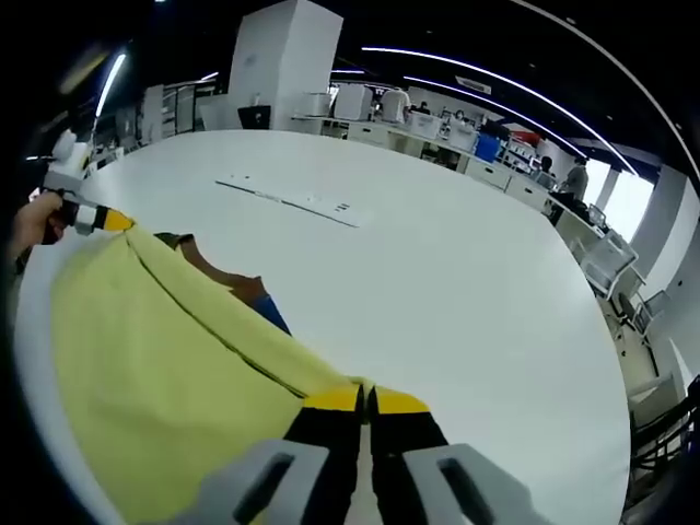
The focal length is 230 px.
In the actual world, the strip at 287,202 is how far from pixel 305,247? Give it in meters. Roughly 0.110 m
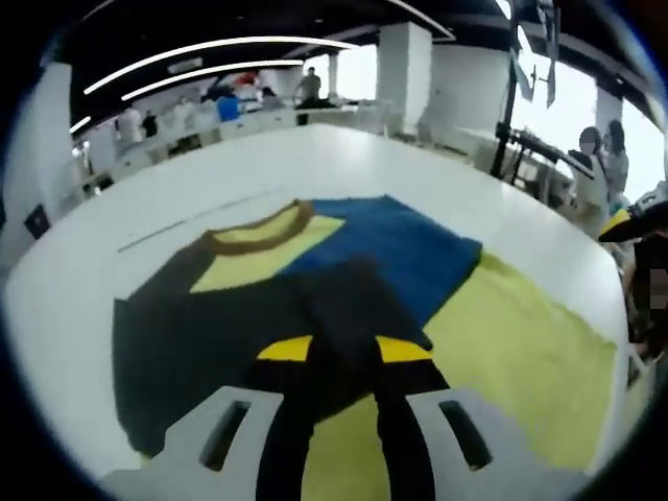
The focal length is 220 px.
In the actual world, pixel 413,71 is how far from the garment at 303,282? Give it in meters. Roughly 4.549 m
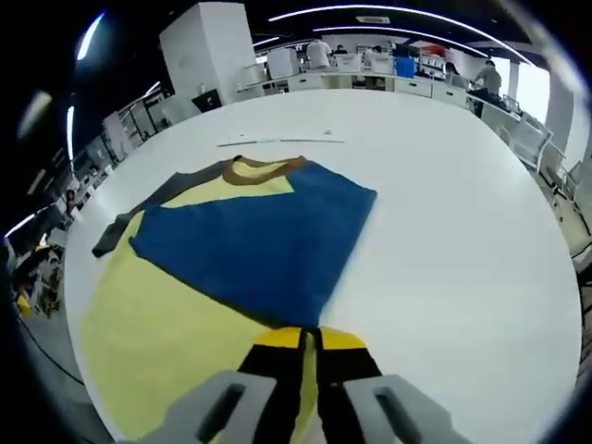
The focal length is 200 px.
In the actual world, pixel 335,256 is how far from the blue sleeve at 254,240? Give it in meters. Roughly 0.075 m
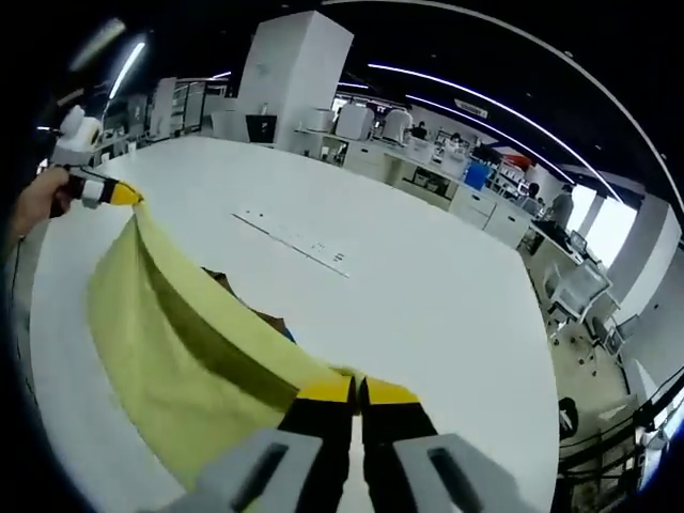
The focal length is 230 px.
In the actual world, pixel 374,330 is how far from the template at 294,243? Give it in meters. Roughly 0.214 m
